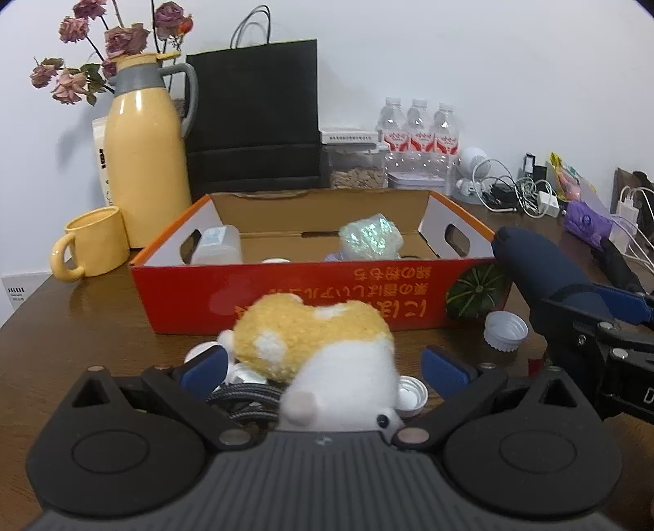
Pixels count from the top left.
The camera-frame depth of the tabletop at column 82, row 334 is 239 millimeters.
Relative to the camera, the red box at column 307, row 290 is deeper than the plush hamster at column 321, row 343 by 59 millimeters.
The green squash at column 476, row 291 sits 234 millimeters from the camera.
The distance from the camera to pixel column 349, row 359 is 143 millimeters.
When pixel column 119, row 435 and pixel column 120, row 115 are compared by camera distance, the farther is pixel column 120, row 115.
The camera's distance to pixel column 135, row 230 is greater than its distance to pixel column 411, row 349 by 169 millimeters.
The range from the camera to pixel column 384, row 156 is 522 millimeters.
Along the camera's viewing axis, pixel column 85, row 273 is 339 millimeters out.
